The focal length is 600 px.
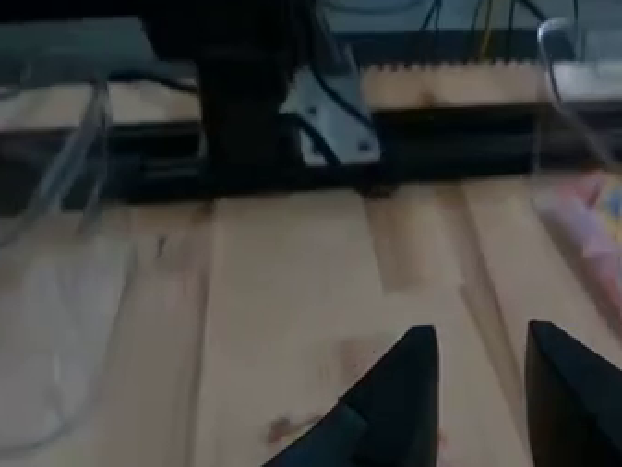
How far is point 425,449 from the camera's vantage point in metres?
0.08

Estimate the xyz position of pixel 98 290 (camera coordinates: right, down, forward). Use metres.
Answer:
(-0.111, 0.031, 0.342)

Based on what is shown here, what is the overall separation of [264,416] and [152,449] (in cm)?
4.7

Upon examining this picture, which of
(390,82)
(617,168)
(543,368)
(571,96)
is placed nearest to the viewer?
(543,368)

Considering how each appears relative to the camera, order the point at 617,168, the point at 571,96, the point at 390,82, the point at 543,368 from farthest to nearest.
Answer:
the point at 390,82
the point at 571,96
the point at 617,168
the point at 543,368

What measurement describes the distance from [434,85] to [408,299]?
26.7cm

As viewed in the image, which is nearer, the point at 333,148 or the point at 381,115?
the point at 333,148

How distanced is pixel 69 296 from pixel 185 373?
0.09m

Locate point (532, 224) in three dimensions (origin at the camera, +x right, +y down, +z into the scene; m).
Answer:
(0.139, -0.006, 0.363)

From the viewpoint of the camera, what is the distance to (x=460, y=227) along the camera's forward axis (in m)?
0.36

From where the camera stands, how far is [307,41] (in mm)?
360

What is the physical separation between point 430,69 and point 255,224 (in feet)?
0.88

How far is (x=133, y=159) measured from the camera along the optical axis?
1.311ft

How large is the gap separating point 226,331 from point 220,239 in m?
0.08

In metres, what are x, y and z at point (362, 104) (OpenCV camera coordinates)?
(0.038, -0.093, 0.435)

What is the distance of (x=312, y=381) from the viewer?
281 millimetres

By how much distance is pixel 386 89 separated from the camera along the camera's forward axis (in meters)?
0.52

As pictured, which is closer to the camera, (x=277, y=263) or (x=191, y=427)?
(x=191, y=427)

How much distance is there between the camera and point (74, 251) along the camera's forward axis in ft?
1.21

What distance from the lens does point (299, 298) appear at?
32.6 centimetres

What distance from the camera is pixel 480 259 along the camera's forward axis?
339 mm

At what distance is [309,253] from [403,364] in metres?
0.27

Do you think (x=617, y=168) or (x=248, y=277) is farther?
(x=617, y=168)
